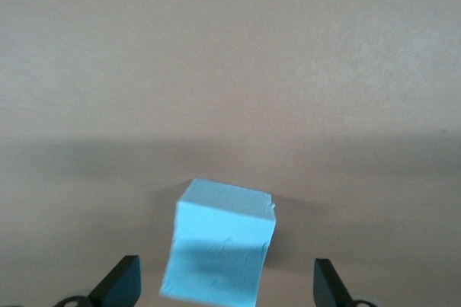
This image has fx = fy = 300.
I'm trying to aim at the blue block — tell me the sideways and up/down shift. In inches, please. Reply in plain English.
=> Move 0.1 in to the left and 0.3 in up.
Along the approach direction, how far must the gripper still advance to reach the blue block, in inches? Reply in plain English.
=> Approx. 0.4 in.
